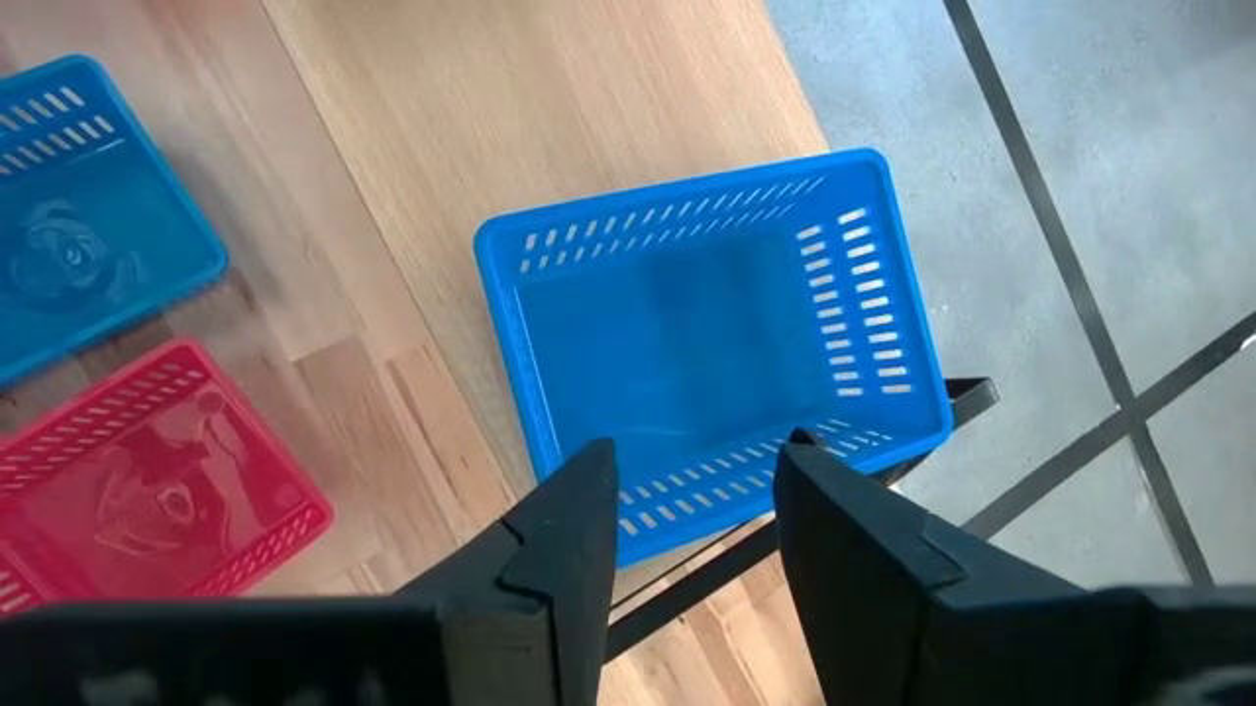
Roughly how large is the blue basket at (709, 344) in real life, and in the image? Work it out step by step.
Real size ≈ 11.5 cm
Opposite edges: (674, 182), (761, 515)
Apparent size = √((761 - 674)² + (515 - 182)²) = 344 px
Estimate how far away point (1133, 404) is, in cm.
175.2
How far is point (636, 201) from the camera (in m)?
0.21
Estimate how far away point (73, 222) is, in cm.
32.3
